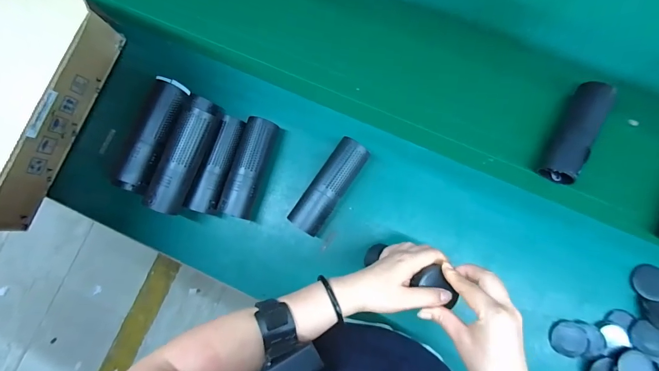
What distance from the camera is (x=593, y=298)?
53.6 cm

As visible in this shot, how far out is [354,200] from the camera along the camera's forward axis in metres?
0.568

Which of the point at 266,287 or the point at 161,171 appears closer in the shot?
the point at 161,171

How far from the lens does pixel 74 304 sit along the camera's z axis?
4.274 ft

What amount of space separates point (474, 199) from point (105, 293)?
1.403 metres

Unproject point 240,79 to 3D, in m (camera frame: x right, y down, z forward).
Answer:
(-0.165, -0.198, 0.637)

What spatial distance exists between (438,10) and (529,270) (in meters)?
0.480

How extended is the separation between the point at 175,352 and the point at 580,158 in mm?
597

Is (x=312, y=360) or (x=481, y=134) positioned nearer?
(x=312, y=360)

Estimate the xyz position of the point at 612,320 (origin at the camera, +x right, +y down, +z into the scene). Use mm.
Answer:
(434, 206, 524)

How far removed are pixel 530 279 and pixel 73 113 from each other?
0.809 meters

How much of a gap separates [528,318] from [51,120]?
826mm

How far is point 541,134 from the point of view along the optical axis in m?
0.567

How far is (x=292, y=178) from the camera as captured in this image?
58.6cm

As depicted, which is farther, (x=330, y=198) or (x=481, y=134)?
(x=481, y=134)

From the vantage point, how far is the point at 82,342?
4.307 feet

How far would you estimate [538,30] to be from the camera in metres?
0.627

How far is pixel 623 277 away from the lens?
1.746 feet

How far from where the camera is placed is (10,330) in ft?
4.295

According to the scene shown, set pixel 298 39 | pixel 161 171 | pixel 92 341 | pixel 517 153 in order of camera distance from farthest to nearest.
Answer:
1. pixel 92 341
2. pixel 298 39
3. pixel 517 153
4. pixel 161 171

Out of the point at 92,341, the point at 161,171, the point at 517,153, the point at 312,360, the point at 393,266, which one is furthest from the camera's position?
the point at 92,341

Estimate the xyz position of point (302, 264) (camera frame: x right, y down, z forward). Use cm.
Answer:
(-4.6, 13.2, 57.2)

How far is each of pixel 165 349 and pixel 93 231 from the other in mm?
1281
